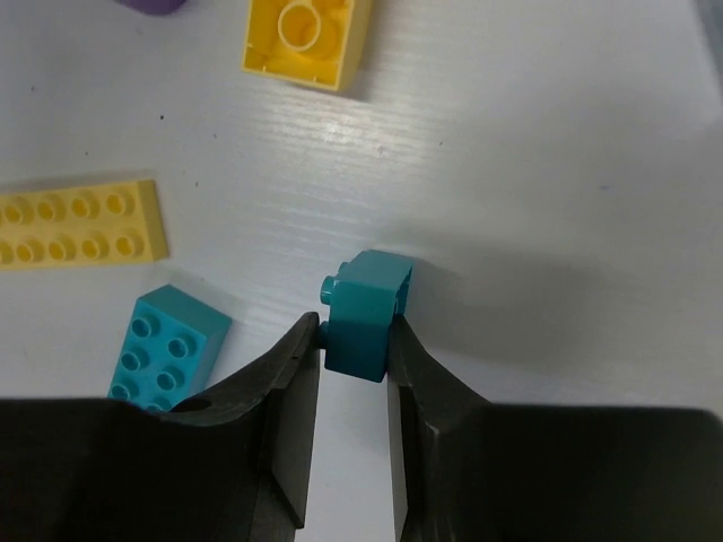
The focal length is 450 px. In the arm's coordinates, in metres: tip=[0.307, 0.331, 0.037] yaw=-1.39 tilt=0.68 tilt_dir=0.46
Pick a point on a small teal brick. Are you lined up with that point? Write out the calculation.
Small teal brick: pixel (367, 307)
Spot straight below the gripper: (354, 324)
Offset right in the picture ≈ 0.008 m
Offset up in the picture ≈ 0.011 m
Picture right, in the arm's axes = (cos(yaw), sin(yaw)) = (cos(-1.39), sin(-1.39)) = (0.180, -0.984)
Picture up, in the arm's axes = (-sin(yaw), cos(yaw)) = (0.984, 0.180)
Move = offset right × picture right + offset up × picture up = 0.008 × (0.180, -0.984) + 0.011 × (0.984, 0.180) = (0.012, -0.006) m
Goal = tip + move = (0.307, 0.331) + (0.012, -0.006) = (0.319, 0.325) m
Length of the move = √(0.012² + (-0.006)²) = 0.013 m
Lined up (within 0.02 m)? 0.013 < 0.02, so yes
